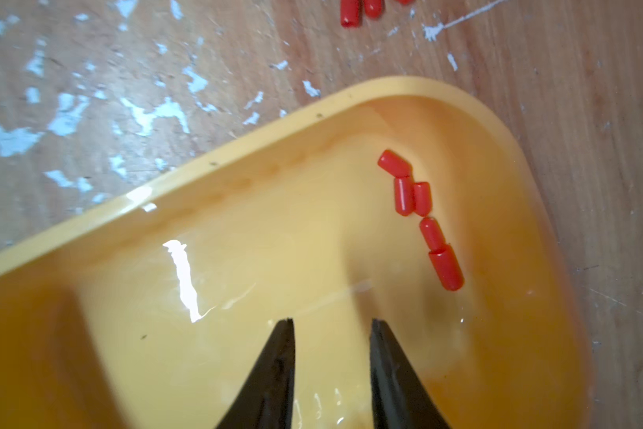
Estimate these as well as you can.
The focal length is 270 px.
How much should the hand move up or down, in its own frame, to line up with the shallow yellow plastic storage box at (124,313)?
The up/down offset of the shallow yellow plastic storage box at (124,313) from the tool axis, in the end effector's frame, is 3.3 cm down.
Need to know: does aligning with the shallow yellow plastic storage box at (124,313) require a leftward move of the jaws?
yes
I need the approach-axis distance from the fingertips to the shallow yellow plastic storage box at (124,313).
Projected onto the approach axis, the distance from the fingertips to the shallow yellow plastic storage box at (124,313) comes to 3.7 cm.
